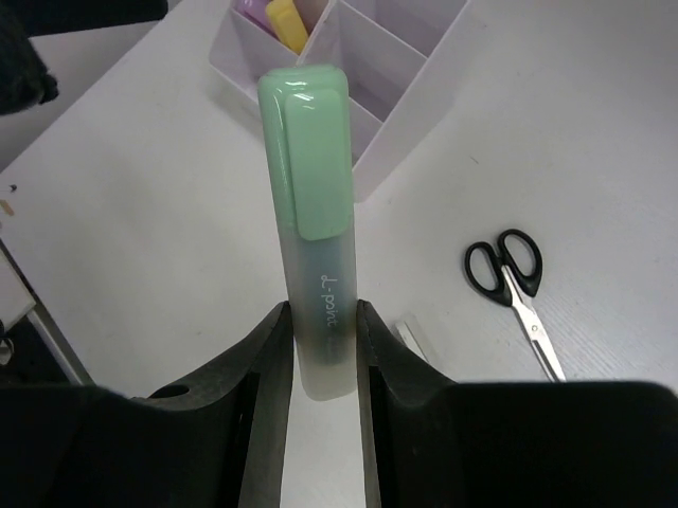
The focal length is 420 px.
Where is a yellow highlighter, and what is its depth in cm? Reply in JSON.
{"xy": [292, 34], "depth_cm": 34.1}
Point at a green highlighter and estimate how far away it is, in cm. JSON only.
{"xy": [302, 100], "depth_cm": 10.2}
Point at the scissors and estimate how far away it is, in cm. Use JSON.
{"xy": [516, 288], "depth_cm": 35.9}
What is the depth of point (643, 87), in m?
0.378
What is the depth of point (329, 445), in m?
0.365
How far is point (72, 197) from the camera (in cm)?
46.9
